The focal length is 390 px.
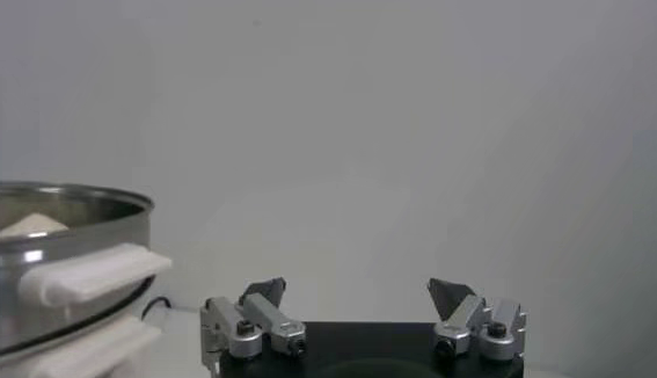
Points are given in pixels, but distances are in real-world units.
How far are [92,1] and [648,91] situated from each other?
0.817 meters

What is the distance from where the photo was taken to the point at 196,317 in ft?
1.983

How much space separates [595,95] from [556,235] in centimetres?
18.2

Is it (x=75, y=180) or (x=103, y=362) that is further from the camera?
(x=75, y=180)

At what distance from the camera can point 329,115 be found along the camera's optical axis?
0.553 metres

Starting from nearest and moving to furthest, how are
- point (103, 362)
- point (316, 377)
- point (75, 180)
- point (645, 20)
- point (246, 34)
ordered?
point (316, 377), point (103, 362), point (645, 20), point (246, 34), point (75, 180)

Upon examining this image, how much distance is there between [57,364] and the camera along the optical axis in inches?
9.61

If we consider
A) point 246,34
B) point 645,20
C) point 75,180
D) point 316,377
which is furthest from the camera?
point 75,180

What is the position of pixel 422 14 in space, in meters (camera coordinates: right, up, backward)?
(0.126, 0.233, -0.516)

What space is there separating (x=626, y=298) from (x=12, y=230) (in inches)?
27.91

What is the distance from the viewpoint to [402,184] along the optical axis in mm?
531

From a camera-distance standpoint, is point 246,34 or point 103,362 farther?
point 246,34

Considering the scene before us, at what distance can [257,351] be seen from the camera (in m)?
0.143

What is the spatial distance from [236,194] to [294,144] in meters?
0.121

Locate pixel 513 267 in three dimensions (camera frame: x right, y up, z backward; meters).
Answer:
(0.251, -0.106, -0.507)

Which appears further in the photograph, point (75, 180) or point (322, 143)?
point (75, 180)

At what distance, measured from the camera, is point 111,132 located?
0.647m

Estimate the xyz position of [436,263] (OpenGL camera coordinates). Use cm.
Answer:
(15.1, -10.4, -53.0)

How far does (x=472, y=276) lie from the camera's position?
0.520 m

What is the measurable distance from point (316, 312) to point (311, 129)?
0.896 feet

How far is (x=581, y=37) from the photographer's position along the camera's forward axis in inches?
18.55

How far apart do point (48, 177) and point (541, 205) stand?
793 mm

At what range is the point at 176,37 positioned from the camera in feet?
2.002
